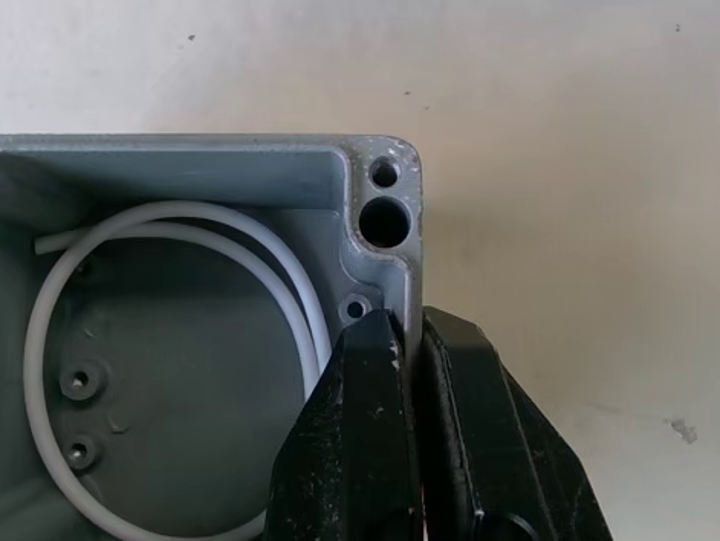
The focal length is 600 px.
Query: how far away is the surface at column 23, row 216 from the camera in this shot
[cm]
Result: 10.0 centimetres
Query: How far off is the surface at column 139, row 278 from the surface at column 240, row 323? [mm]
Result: 22 millimetres
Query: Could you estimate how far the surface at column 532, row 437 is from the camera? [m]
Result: 0.068 metres
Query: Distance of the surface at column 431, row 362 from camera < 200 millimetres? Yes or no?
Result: Yes
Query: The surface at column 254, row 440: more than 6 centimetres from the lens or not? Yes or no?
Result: Yes
